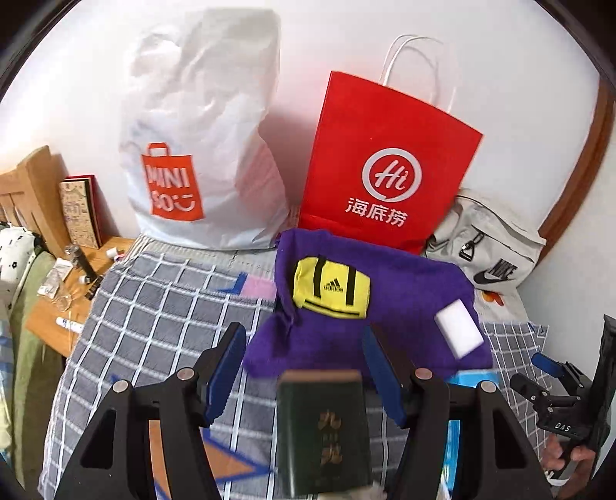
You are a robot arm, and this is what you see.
Q: Looking at the yellow pouch near <326, 287>, how wide is it? Roughly is fine.
A: 11 centimetres.
Q: Distance of the white plastic bag near <204, 177> from the lens? Roughly is fine.
A: 22 centimetres.
